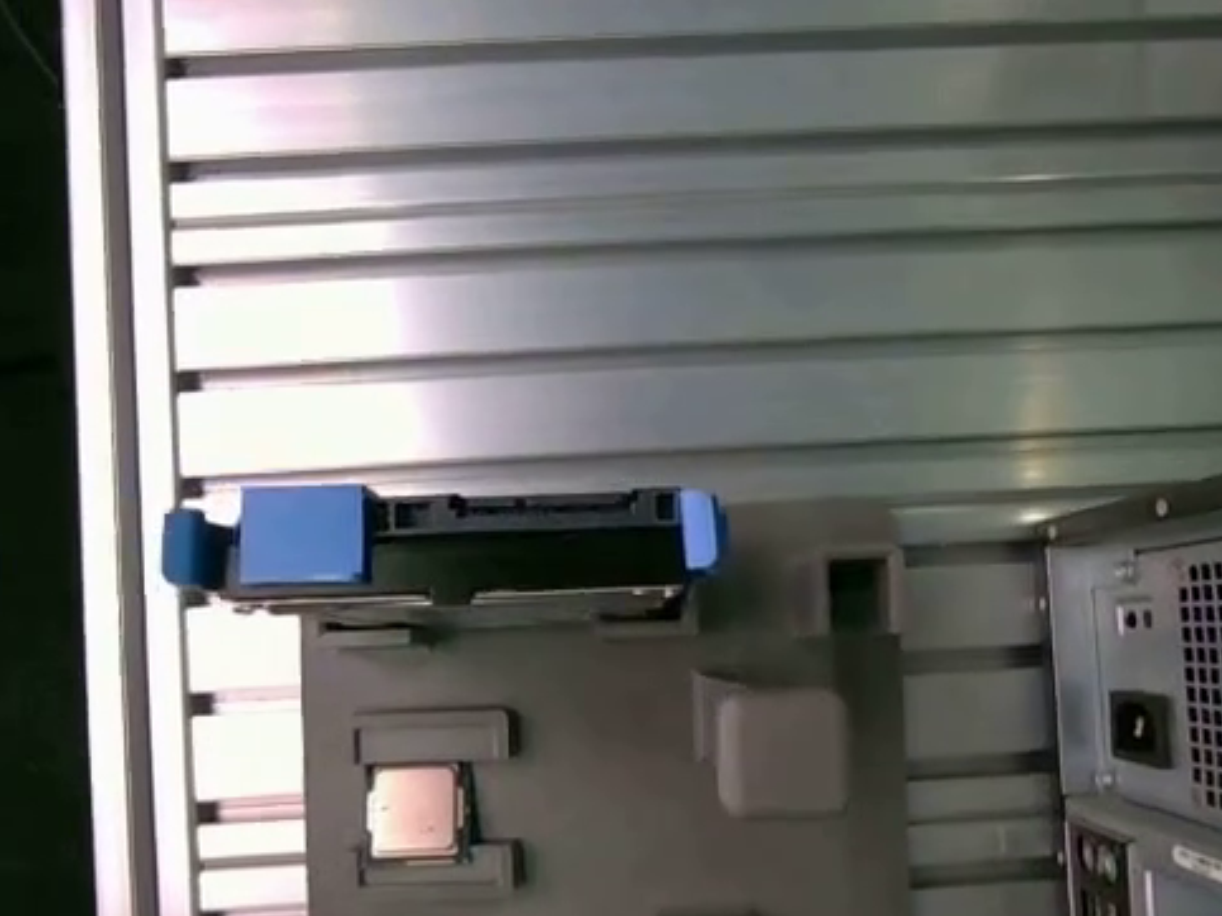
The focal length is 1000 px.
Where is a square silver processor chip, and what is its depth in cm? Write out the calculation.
Position in the image: (413, 803)
Opposite edges: (368, 812), (461, 812)
Size in pixels = 461 - 368 = 93 px
Real size ≈ 3.3 cm
Depth = focal length * real size / size in pixels = 1000 * 3.3 / 93 = 35.5 cm
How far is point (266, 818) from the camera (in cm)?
36.3
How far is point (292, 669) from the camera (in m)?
0.365
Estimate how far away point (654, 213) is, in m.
0.374
